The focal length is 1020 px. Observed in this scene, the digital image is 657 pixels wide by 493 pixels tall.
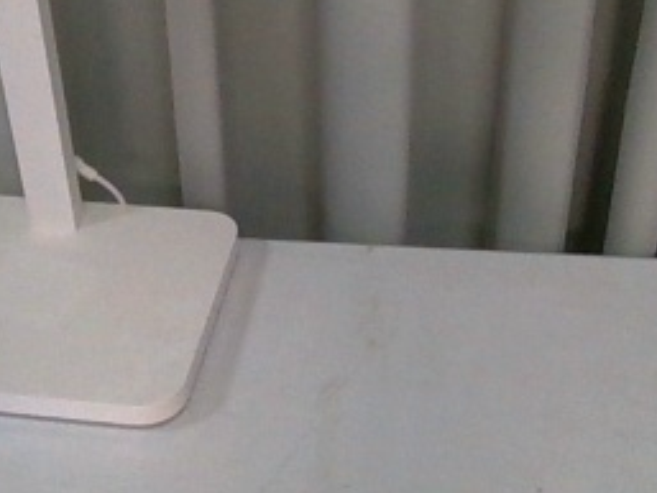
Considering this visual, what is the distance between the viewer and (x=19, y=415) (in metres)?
0.466

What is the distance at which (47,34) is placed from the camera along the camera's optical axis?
1.544ft

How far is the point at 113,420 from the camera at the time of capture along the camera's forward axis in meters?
0.460

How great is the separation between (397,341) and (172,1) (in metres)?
0.219

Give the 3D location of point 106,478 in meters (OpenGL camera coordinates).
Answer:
(-0.095, -0.098, -0.438)

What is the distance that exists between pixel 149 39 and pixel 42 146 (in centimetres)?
11.0

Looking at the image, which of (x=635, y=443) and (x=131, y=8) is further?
(x=131, y=8)

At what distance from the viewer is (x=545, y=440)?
460 mm

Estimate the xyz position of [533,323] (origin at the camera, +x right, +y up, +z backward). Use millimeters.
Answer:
(105, -39, -531)

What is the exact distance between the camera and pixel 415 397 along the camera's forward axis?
481 mm

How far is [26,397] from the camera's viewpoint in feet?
1.510

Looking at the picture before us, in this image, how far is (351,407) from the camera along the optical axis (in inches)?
18.73

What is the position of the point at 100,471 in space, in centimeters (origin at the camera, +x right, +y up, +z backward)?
(-9.8, -9.6, -44.2)

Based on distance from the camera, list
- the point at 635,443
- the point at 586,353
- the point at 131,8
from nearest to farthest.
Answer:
the point at 635,443
the point at 586,353
the point at 131,8

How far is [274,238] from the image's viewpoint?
0.647 m

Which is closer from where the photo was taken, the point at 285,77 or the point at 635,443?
the point at 635,443

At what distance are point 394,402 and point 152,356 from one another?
0.115 metres

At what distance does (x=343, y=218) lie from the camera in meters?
0.619

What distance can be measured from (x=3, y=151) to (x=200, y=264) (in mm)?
149

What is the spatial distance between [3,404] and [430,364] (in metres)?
0.200

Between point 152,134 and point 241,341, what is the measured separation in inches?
6.51

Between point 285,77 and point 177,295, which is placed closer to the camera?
point 177,295

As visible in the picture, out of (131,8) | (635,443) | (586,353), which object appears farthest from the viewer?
(131,8)
